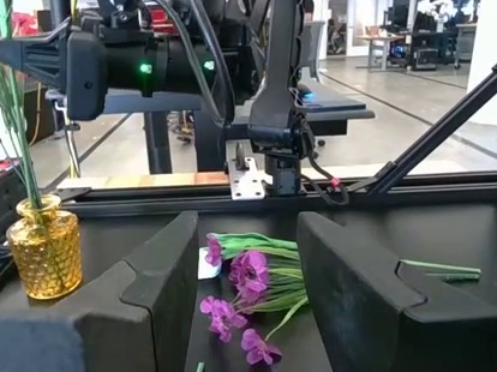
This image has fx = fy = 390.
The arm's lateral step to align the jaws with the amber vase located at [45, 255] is 0.187 metres left.
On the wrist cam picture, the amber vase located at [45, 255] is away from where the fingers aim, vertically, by 0.174 metres down.
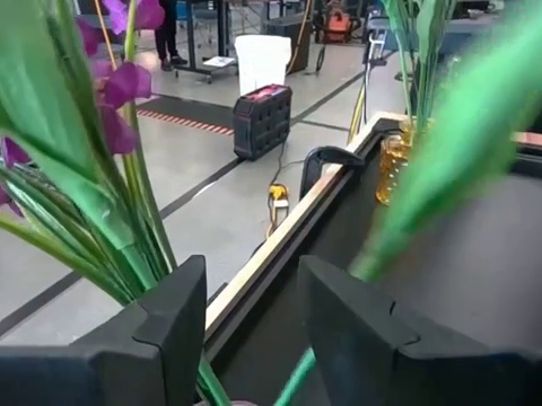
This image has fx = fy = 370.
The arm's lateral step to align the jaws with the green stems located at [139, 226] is 0.039 metres left.
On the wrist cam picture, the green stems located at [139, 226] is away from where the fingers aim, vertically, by 0.006 metres up.
